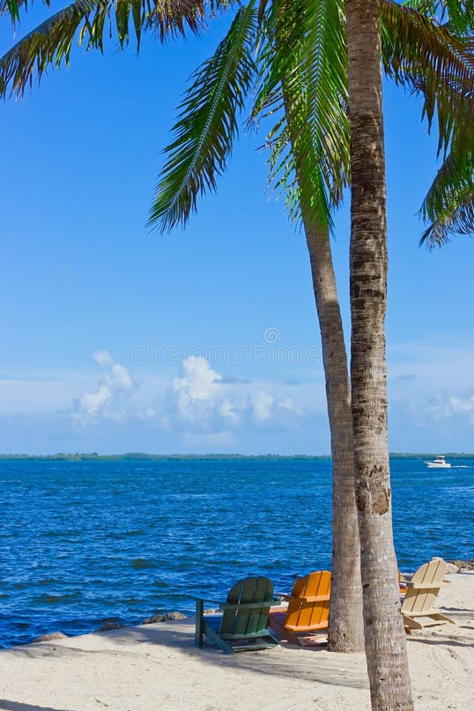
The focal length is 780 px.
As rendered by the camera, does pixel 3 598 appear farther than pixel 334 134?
Yes

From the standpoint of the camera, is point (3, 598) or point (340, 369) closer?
point (340, 369)

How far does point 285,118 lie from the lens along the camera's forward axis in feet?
26.0

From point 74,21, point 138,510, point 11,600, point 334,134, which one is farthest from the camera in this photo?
point 138,510

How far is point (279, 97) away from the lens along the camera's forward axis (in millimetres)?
7818

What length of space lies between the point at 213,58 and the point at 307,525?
32.8m

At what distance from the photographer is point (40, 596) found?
19.8 meters

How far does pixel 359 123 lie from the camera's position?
5.58 metres

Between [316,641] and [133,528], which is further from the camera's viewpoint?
[133,528]

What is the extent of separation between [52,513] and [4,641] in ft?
123

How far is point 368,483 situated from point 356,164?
225 cm

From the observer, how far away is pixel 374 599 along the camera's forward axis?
5221mm

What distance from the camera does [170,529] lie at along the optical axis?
38.1m

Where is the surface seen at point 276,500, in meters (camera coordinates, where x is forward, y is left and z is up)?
(63.69, -3.20, -11.85)

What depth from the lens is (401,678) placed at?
17.2 ft

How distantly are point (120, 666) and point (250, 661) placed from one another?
1.42m

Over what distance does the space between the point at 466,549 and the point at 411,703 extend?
951 inches

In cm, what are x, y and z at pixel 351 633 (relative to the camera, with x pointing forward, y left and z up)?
(879, -129, -312)

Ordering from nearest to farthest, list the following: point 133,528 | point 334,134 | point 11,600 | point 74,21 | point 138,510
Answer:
point 334,134, point 74,21, point 11,600, point 133,528, point 138,510

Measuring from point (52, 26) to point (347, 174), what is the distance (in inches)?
142

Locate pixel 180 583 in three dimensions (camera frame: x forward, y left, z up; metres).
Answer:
(20.77, 1.51, -6.07)

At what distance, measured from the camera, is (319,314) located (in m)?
9.24

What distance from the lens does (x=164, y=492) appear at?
77.3 m
